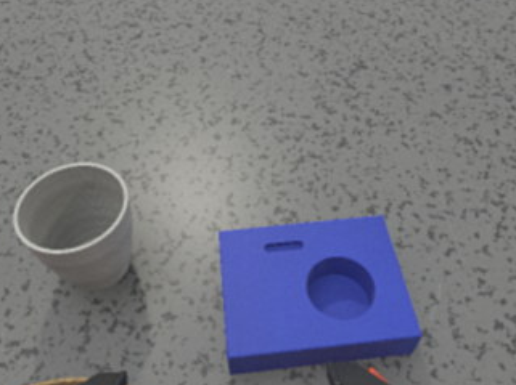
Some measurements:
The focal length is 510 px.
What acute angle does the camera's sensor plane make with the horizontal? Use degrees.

37

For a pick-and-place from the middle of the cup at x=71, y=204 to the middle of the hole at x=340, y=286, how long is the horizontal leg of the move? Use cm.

11

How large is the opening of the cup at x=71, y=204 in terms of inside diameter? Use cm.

4

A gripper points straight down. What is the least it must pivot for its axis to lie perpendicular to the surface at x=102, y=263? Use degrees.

81

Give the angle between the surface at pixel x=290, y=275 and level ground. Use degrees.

0

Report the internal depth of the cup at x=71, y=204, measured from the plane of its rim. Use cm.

5

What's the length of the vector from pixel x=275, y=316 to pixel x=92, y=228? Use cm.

10

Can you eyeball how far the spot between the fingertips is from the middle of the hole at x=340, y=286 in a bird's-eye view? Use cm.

7

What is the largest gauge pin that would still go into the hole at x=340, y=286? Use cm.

3

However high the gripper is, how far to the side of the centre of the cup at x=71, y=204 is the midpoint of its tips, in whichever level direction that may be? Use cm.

10

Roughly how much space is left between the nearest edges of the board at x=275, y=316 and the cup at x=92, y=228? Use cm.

4

